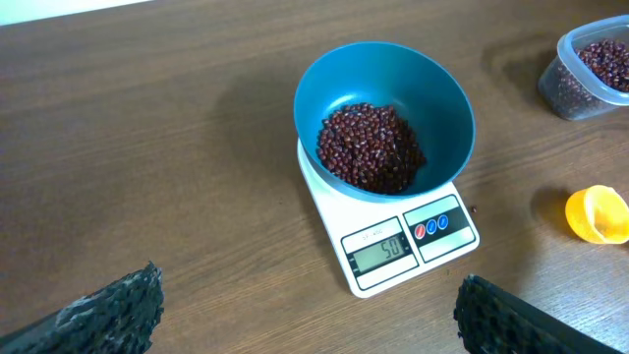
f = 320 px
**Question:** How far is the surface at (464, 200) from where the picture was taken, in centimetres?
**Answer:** 37.9 centimetres

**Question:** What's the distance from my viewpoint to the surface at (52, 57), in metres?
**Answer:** 0.411 metres

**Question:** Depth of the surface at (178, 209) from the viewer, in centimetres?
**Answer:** 34.3 centimetres

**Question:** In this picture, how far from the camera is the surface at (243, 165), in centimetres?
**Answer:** 37.2 centimetres

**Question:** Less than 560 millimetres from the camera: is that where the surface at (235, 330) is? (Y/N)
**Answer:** Y

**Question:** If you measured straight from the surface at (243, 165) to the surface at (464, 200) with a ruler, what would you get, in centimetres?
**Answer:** 26.5 centimetres

